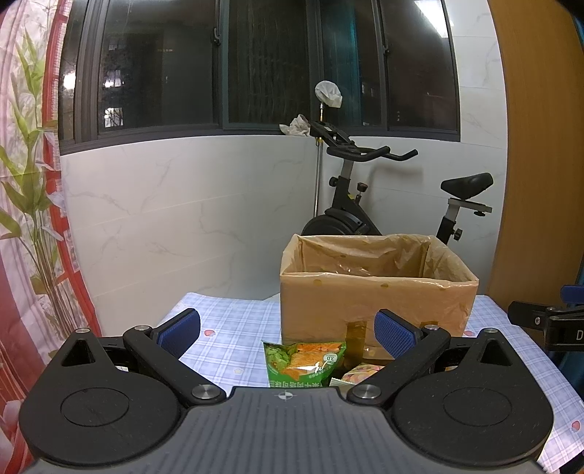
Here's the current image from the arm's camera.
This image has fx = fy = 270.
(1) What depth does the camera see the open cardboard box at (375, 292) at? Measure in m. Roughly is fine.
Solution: 0.3 metres
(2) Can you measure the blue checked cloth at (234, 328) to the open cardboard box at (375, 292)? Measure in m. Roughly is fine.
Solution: 0.4 metres
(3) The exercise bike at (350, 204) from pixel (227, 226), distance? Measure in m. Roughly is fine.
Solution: 0.6 metres
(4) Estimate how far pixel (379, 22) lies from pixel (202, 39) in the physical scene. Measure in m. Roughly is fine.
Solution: 1.1 metres
